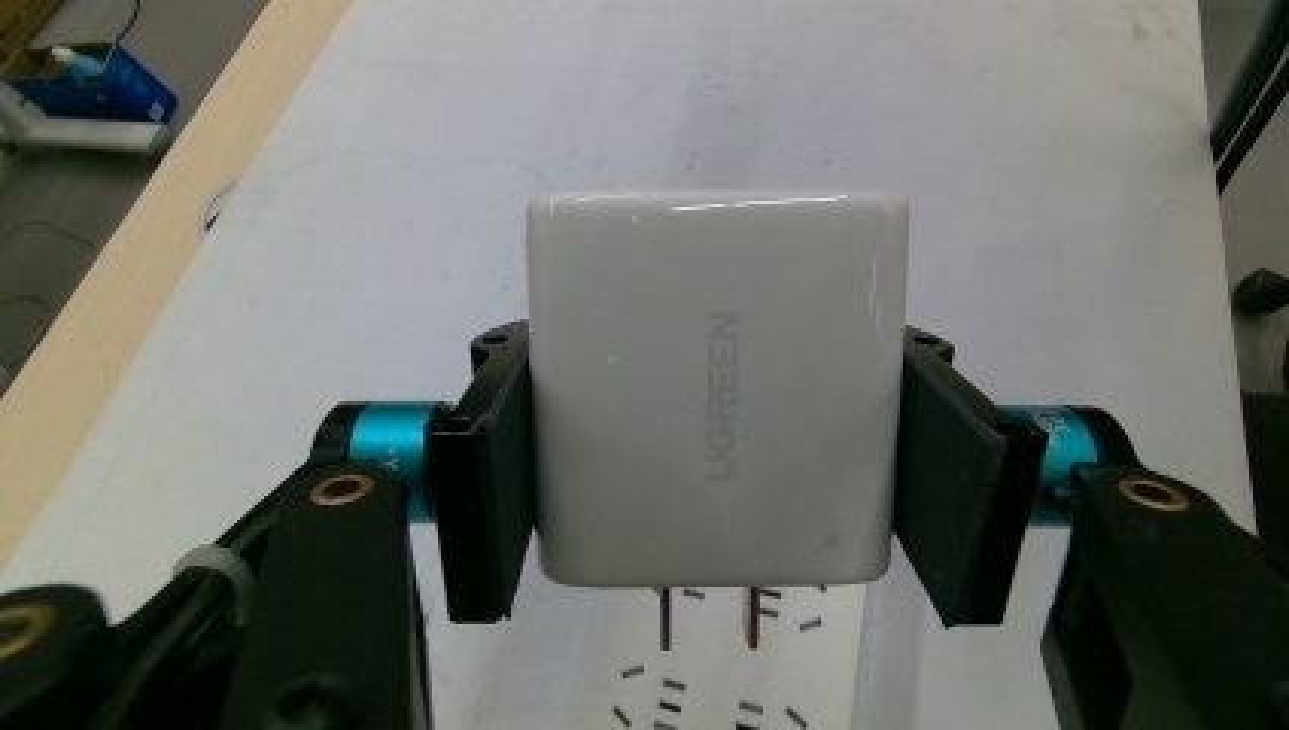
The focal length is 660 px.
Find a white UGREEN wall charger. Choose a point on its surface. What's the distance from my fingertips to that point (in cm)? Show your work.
Where the fingertips would meet: pixel (701, 409), depth: about 11.4 cm
White UGREEN wall charger: pixel (718, 296), depth: about 8.4 cm
Forward = object depth - fingertip depth = 8.4 - 11.4 = -3.0 cm
Right of the fingertips: about 0.0 cm
Down from the fingertips: about -1.6 cm
Distance = sqrt(forward^2 + right^2 + down^2) = sqrt((-3.0)^2 + 0.0^2 + (-1.6)^2) = 3.4 cm
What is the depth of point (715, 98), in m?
0.357
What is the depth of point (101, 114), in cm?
137.1
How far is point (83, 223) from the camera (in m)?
1.334
